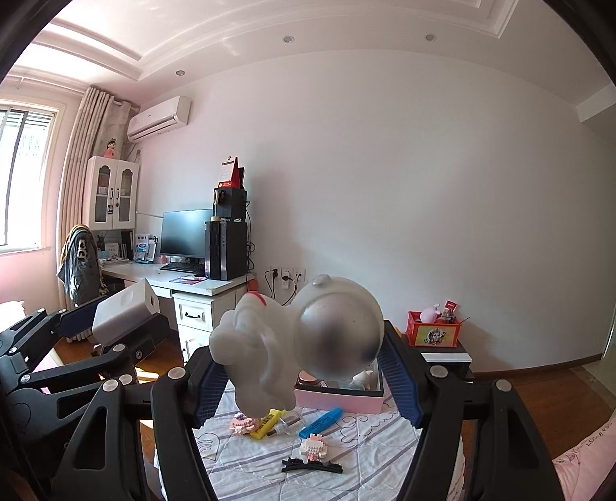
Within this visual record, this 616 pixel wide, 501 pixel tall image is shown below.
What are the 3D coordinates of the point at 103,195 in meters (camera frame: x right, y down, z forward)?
(-1.918, -0.552, 1.663)

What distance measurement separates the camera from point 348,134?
1.564 meters

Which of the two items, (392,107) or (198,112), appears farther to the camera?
(198,112)

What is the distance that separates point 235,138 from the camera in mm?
1763

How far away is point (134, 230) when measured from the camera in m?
2.088

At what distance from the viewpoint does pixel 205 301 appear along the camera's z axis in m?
1.236

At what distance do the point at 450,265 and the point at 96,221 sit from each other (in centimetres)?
292.9

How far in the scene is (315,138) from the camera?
161.9 cm

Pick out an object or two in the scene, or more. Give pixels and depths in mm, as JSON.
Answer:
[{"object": "astronaut figurine", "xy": [298, 340], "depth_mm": 84}]

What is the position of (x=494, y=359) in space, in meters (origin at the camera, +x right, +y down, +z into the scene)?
(1.461, 0.824, 1.358)

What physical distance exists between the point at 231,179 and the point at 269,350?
1.560m

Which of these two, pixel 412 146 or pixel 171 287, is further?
pixel 412 146

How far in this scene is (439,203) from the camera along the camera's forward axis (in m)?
1.447

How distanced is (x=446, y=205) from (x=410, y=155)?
0.412 meters

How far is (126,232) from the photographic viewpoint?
2055mm

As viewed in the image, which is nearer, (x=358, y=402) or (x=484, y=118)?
(x=358, y=402)

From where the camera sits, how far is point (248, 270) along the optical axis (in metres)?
1.745

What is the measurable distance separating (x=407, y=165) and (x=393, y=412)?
1497 mm
